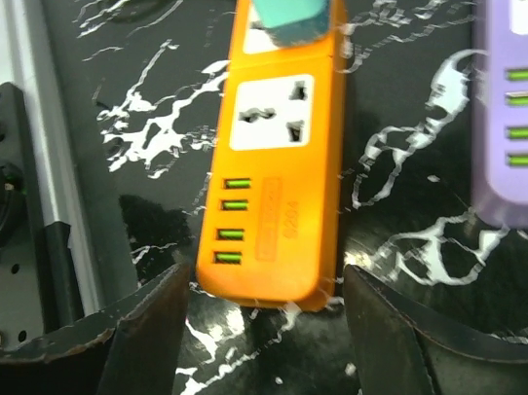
Turn the photo upside down with a half-turn. Is the orange block at [252, 50] then to the left or right of the purple socket strip at [525, 28]? Answer: right
From the camera's view, if a tape measure were pulled out from the purple socket strip at [525, 28] to reach the gripper, which way would it extend, right or left? Answer: left
